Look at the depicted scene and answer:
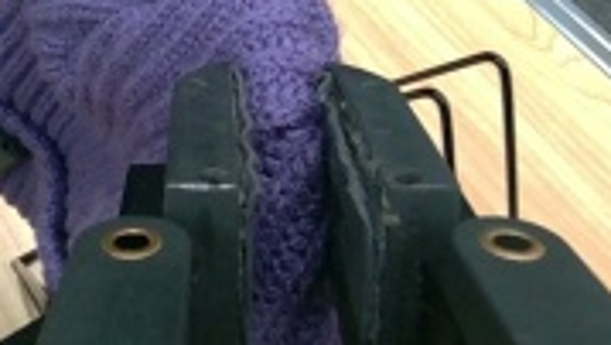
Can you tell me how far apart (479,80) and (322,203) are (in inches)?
14.85

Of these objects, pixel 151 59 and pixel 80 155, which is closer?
pixel 151 59

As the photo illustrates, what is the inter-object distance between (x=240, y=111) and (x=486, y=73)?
38.6 centimetres

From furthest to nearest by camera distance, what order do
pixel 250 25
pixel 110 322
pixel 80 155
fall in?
pixel 80 155, pixel 250 25, pixel 110 322

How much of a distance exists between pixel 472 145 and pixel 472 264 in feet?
1.226

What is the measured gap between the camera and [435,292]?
0.078m

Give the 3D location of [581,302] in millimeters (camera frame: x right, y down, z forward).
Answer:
(23, 11, 67)

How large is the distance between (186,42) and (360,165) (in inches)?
1.96

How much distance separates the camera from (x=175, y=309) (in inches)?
2.46

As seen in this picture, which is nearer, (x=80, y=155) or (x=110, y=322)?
(x=110, y=322)

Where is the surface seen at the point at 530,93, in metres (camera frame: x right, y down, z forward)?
(0.132, -0.048, 0.457)

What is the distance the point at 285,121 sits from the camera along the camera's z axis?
103 mm

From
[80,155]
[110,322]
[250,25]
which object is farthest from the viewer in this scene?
[80,155]

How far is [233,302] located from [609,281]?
367 mm

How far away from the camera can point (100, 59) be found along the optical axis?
0.477 ft

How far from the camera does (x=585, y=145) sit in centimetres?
44.5

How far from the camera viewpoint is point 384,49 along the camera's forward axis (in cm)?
45.7

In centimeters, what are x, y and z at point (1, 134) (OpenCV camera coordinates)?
(-9.1, -1.1, 21.3)

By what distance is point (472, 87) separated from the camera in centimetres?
45.4

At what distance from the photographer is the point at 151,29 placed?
0.431 feet

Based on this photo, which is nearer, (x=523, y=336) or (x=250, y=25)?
(x=523, y=336)

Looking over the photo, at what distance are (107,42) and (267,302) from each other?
2.82 inches

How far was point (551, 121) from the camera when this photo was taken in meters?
0.450
